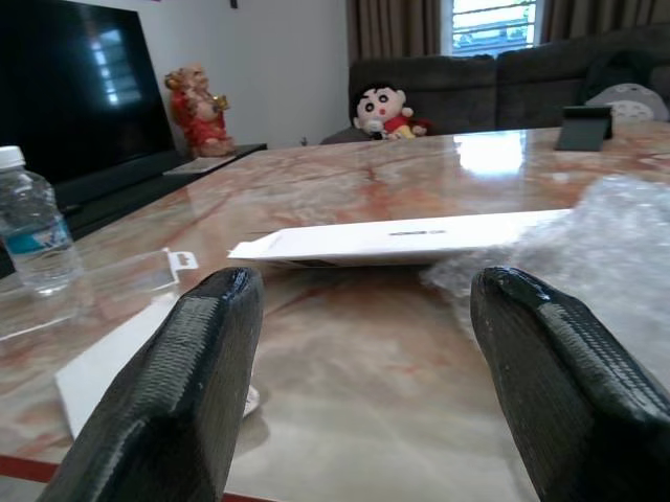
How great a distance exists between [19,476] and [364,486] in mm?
192

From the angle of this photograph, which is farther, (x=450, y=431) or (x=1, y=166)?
(x=1, y=166)

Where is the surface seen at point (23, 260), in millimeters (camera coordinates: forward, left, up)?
(402, 299, -7)

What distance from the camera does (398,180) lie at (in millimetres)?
623

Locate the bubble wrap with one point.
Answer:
(586, 246)

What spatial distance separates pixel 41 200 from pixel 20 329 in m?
0.124

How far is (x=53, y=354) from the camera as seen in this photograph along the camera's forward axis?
0.315 metres

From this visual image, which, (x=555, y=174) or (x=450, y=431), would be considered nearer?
(x=450, y=431)

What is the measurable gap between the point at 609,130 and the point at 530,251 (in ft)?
1.939

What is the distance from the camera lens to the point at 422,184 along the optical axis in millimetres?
585

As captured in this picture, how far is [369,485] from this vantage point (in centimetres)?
18.4

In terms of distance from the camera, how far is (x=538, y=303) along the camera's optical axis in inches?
2.90

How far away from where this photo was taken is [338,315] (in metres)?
0.305

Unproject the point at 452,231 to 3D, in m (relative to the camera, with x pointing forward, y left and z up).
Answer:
(0.307, -0.084, 0.016)

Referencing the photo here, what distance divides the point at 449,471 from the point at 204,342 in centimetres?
16.2

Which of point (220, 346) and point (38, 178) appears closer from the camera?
point (220, 346)

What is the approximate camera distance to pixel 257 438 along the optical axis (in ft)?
0.700

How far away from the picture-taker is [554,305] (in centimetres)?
7.2
